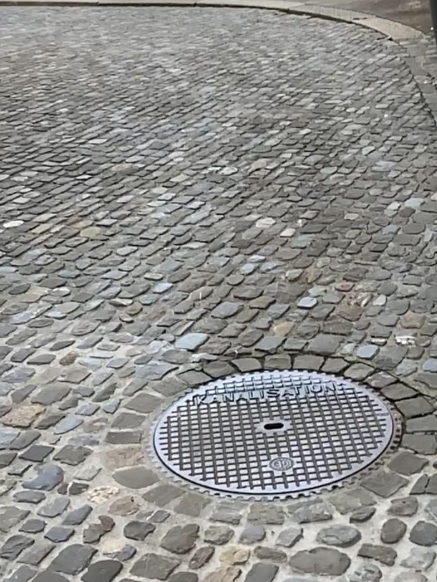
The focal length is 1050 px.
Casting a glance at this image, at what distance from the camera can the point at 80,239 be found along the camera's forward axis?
4610 mm

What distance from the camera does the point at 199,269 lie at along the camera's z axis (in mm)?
4202

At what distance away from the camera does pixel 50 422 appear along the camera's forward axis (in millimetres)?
3143

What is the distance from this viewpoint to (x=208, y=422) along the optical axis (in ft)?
10.1

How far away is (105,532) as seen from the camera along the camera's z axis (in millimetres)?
2609

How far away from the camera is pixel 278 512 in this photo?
264cm

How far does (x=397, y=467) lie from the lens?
110 inches

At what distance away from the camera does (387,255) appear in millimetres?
4239

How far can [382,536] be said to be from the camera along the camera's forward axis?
2.51 meters
